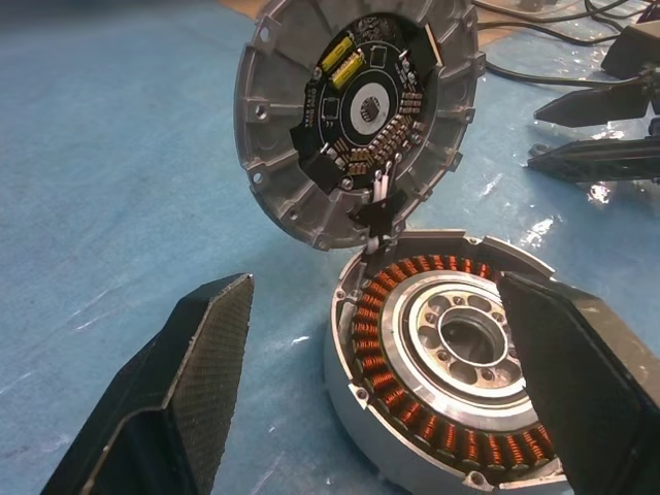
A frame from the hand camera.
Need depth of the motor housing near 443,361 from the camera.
12.5 cm.
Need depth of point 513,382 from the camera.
12.4 cm.
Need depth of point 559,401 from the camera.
7.6 cm.
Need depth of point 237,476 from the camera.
12.4 cm.
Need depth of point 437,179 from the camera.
15.6 cm.
